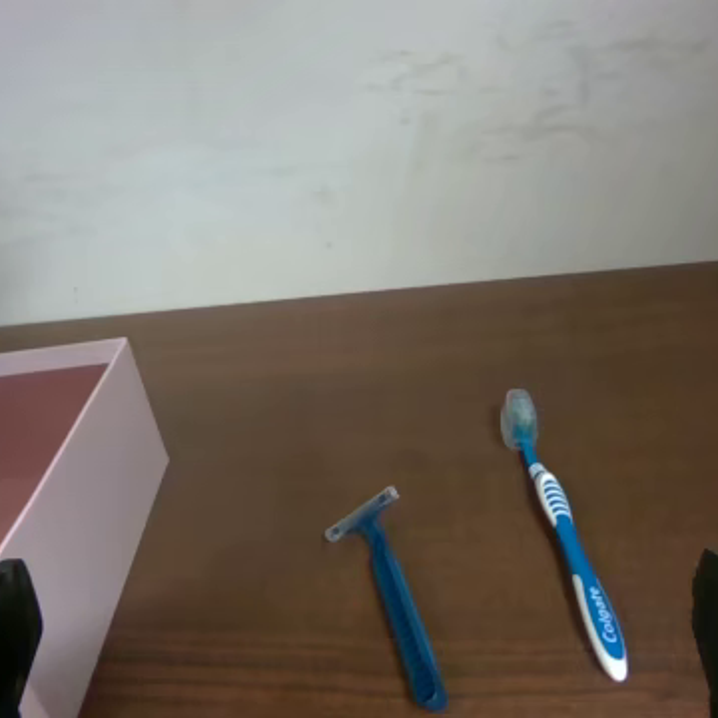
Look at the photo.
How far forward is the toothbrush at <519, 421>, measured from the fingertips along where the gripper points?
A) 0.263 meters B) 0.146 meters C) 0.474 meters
A
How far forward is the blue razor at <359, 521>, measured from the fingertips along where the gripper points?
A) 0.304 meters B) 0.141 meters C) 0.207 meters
C
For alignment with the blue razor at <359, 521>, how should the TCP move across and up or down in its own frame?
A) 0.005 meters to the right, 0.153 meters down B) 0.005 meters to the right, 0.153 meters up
A
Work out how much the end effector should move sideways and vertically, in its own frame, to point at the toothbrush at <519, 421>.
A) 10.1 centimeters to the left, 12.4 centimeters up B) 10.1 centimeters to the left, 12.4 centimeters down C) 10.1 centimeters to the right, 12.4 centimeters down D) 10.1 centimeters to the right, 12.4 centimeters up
C
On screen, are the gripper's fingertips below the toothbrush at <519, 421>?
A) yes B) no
A
